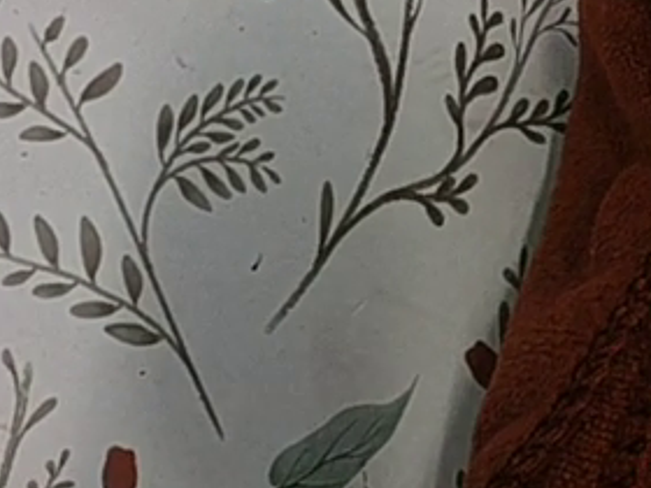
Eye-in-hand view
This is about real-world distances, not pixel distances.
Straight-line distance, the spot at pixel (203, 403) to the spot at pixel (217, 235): 26 millimetres.
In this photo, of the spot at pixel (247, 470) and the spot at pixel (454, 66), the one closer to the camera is the spot at pixel (247, 470).
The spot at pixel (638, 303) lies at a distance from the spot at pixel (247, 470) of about 66 millimetres.
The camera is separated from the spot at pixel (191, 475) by 120 millimetres.
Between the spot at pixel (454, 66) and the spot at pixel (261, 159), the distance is 46 millimetres.
